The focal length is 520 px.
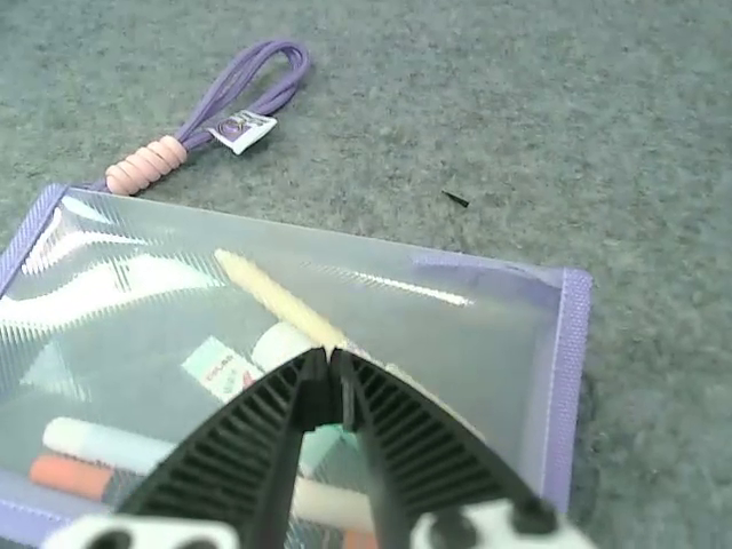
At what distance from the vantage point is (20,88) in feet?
0.734

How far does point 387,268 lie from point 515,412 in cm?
6.6

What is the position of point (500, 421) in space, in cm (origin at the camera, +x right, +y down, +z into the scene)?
(4.7, 5.0, 17.0)

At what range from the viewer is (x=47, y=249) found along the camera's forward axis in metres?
0.185

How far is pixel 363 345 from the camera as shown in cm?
18.0

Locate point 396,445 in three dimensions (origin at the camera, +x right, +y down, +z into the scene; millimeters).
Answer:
(7, 31, 93)

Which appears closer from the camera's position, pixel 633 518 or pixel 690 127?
pixel 633 518

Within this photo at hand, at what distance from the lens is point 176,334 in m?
0.177

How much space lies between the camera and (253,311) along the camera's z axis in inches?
7.16

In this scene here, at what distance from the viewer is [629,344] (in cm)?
18.9

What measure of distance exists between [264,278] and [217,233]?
0.080ft

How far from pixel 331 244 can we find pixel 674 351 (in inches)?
5.15

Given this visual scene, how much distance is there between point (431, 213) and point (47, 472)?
15.5 centimetres

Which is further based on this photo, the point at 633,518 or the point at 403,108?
the point at 403,108

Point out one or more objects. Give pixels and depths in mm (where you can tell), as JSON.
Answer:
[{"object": "pouch", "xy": [480, 333], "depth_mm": 184}, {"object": "white marker", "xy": [103, 445]}, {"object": "orange pen", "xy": [63, 476], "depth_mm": 153}]

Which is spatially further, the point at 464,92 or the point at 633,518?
the point at 464,92

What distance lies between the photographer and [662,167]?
8.89 inches

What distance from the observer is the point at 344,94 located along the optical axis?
0.227 m
